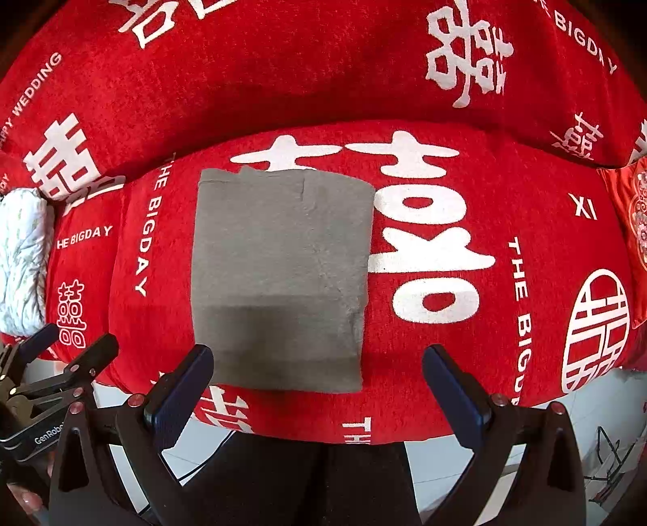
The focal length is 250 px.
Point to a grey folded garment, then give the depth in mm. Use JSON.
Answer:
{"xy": [279, 279], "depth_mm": 286}

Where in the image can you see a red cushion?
[635,219]

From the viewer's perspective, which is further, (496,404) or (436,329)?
(436,329)

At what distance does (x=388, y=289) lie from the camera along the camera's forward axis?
311 mm

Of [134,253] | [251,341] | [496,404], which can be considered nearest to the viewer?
[496,404]

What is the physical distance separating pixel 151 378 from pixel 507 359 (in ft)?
1.945

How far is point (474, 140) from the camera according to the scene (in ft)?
1.110

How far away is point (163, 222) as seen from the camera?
1.278 feet

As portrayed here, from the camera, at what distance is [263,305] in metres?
0.285

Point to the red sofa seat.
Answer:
(465, 364)

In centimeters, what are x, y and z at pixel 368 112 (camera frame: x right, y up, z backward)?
(8.2, 26.6, -34.5)

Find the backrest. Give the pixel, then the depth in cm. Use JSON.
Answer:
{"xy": [324, 61], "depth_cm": 24.3}

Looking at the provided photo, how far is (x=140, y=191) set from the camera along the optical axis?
17.15 inches

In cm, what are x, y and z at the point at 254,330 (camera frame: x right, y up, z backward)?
(-7.5, -6.7, -28.5)

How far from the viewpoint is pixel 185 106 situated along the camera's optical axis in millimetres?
291

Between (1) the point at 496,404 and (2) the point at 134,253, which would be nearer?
(1) the point at 496,404

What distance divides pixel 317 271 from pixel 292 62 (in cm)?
28.5

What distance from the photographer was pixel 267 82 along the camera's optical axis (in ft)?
0.901

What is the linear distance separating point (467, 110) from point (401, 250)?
0.914 feet

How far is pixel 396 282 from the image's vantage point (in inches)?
12.26

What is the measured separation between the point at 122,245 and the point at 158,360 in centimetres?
26.1
